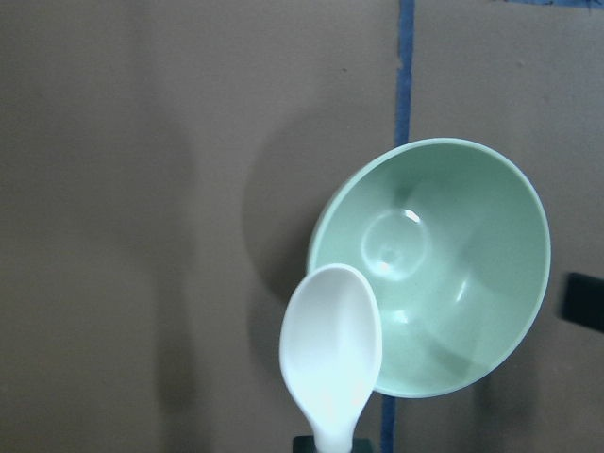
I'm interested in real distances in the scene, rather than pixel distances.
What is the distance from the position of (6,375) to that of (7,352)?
0.044 feet

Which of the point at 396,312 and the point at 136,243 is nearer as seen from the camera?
the point at 136,243

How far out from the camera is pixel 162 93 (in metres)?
0.237

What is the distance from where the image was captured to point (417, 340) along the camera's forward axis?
0.268 meters

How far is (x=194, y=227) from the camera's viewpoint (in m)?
0.252

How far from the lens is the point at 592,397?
0.334m

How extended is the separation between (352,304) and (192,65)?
161mm

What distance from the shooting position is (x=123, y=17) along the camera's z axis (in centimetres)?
22.7

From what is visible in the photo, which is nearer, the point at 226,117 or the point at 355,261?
the point at 226,117

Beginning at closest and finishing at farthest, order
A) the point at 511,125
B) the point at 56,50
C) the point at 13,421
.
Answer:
the point at 56,50 → the point at 13,421 → the point at 511,125

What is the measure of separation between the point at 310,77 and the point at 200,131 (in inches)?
2.76

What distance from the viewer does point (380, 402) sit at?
295 millimetres

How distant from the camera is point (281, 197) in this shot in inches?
10.22

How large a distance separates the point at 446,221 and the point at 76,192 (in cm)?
21.3

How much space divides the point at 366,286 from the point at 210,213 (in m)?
0.124

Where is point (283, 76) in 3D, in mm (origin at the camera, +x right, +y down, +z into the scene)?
(-11, -86, 249)

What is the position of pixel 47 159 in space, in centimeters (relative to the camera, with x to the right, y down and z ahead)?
(-13.4, -3.7, 23.0)

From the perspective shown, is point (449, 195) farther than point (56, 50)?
Yes

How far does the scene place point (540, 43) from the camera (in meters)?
0.279

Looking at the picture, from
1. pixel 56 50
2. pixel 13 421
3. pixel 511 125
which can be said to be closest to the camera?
pixel 56 50

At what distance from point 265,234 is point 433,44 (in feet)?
0.501

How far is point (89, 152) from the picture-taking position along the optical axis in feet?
0.768

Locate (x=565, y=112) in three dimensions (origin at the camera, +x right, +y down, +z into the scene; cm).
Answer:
(17.5, -7.7, 29.1)
